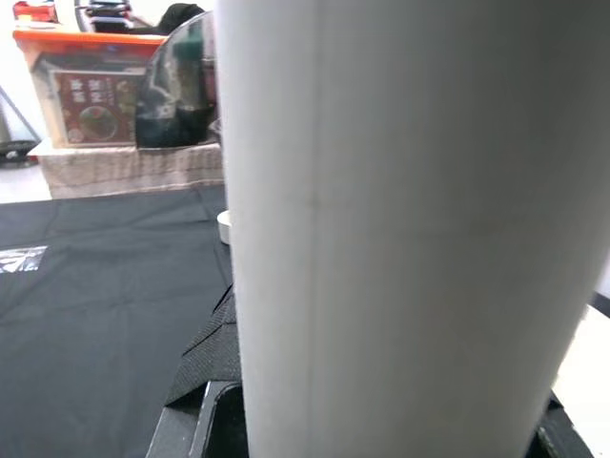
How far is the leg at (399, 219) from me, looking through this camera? 0.043 meters
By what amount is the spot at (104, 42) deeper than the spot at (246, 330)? 0.915 meters
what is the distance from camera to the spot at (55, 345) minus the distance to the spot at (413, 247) 0.337 meters
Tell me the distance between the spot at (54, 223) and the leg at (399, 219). 0.706 meters
